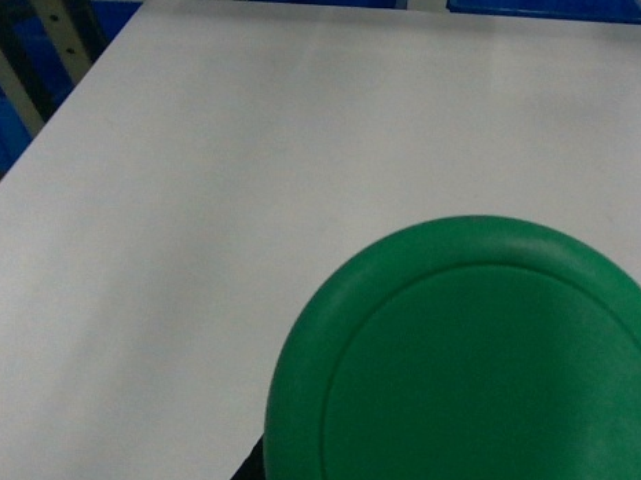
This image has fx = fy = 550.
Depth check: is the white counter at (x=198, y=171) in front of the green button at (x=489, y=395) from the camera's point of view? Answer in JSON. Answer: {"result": false}
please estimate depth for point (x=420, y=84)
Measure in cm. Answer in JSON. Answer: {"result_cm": 47.8}
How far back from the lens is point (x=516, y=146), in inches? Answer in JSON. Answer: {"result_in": 16.5}
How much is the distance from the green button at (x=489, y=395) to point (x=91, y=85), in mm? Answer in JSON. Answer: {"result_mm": 533}
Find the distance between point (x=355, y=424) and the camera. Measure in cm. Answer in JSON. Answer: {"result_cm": 7.0}
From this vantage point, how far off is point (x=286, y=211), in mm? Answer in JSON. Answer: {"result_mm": 401}
